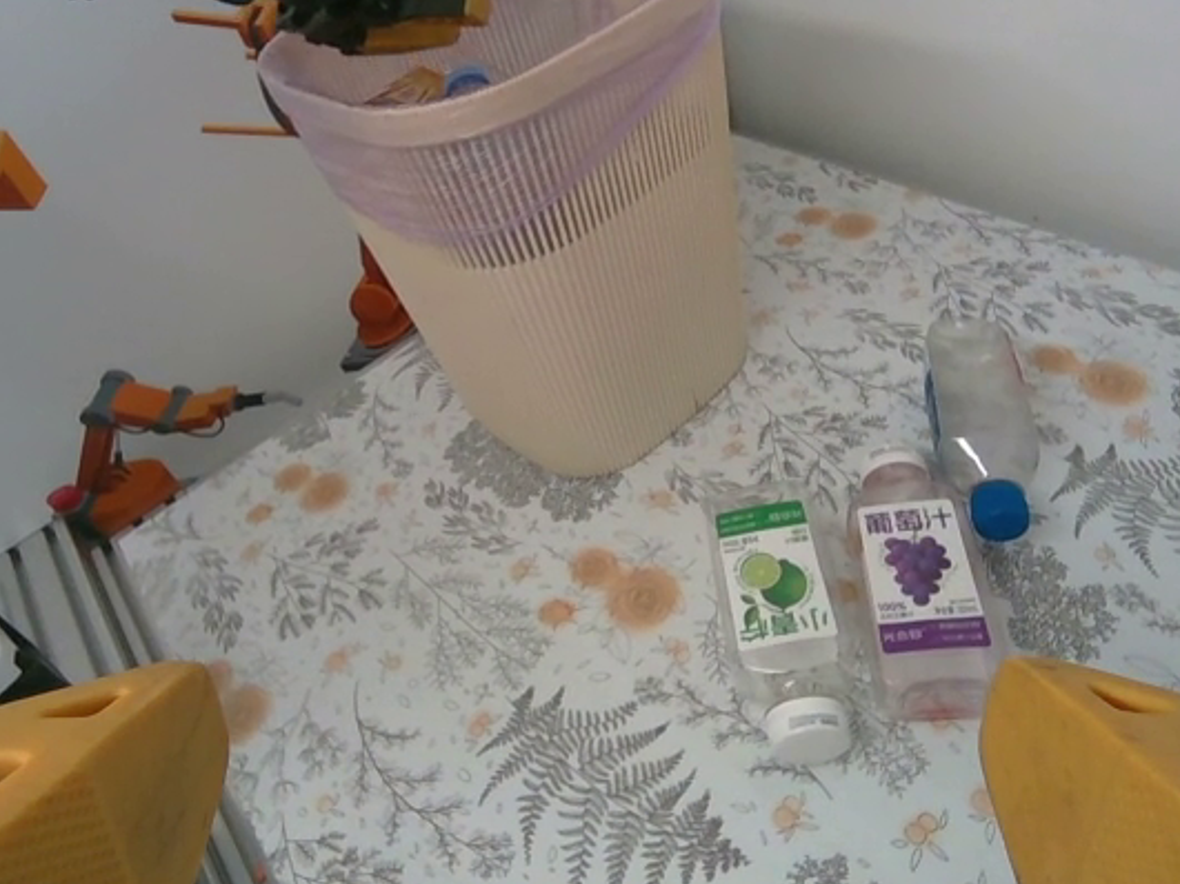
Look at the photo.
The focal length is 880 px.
**Question:** Suppose this picture is shown in a mirrored, selfie-style preview. Does the blue-cap bottle at column 978, row 412 appear on the right or left side of the lime-label bottle at column 774, row 600?
**Answer:** left

**Question:** Turning the image 90 degrees counterclockwise, in which half would the lime-label bottle at column 774, row 600 land, bottom or top?
**Answer:** top

